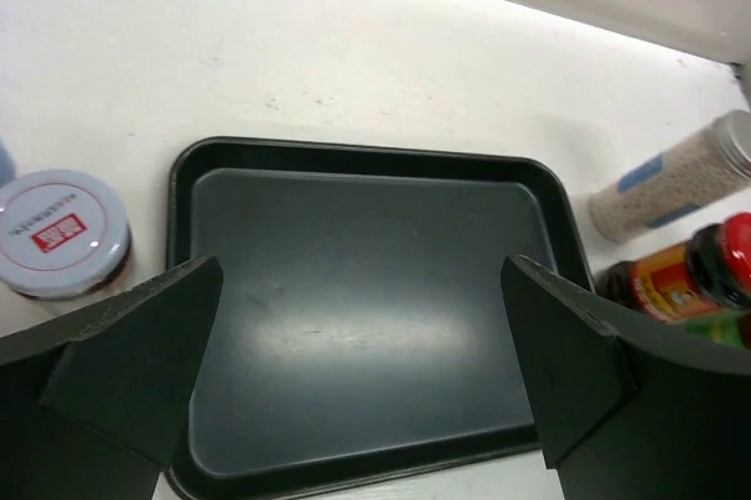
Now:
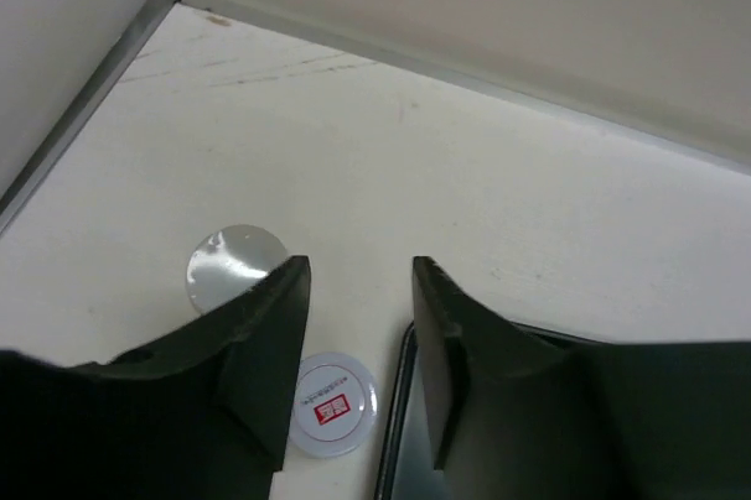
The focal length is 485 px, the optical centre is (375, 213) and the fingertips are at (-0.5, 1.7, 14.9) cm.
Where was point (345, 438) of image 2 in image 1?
[82, 263]
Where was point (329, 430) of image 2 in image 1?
[57, 257]
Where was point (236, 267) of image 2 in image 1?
out of view
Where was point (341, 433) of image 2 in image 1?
[76, 258]
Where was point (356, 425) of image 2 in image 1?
[96, 246]
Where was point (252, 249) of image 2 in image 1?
out of view
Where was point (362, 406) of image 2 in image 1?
[103, 225]
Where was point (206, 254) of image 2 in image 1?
out of view
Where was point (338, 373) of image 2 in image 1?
[63, 191]
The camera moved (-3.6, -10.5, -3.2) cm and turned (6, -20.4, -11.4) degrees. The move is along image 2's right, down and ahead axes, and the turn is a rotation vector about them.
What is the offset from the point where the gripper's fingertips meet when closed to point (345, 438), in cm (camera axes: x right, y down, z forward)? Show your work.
In image 1: (82, 263)
Lens distortion: small
Corrected for the turn = (82, 263) rotated by (-6, 20.4, 11.4) degrees = (272, 269)
Shift in y = 269 − 438 = -169 px
Pixels from centre = 269 − 213 = 56 px
Depth = (focal length × move down − pixels from centre × move ahead) ÷ shift = (485 × (-10.5) − 56 × (-3.2)) ÷ (-169) = (-5092.5 − (-179.2)) ÷ (-169) = -4913.3 ÷ (-169) = 29.1 cm
Right of the camera = (x − centre x) × depth ÷ focal length = (345 − 375) × 29.1 ÷ 485 = -1.8 cm
Down from the camera = (y − centre y) × depth ÷ focal length = (438 − 213) × 29.1 ÷ 485 = 13.5 cm
From the fingertips = (right, down, depth) − fingertips = (-1.8, 13.5, 29.1) − (-0.5, 1.7, 14.9) = (-1.3, 11.8, 14.2) cm
Is that point where the fingertips would close? no
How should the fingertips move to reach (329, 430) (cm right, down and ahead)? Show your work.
In image 1: (57, 257)
Lens distortion: small
Corrected for the turn = (57, 257) rotated by (-6, 20.4, 11.4) degrees = (255, 259)
Shift in y = 259 − 430 = -171 px
Pixels from centre = 259 − 213 = 46 px
Depth = (focal length × move down − pixels from centre × move ahead) ÷ shift = (485 × (-10.5) − 46 × (-3.2)) ÷ (-171) = (-5092.5 − (-147.2)) ÷ (-171) = -4945.3 ÷ (-171) = 28.9 cm
Right of the camera = (x − centre x) × depth ÷ focal length = (329 − 375) × 28.9 ÷ 485 = -2.7 cm
Down from the camera = (y − centre y) × depth ÷ focal length = (430 − 213) × 28.9 ÷ 485 = 12.9 cm
From the fingertips = (right, down, depth) − fingertips = (-2.7, 12.9, 28.9) − (-0.5, 1.7, 14.9) = (-2.2, 11.2, 14.0) cm
Is that point where the fingertips would close? no
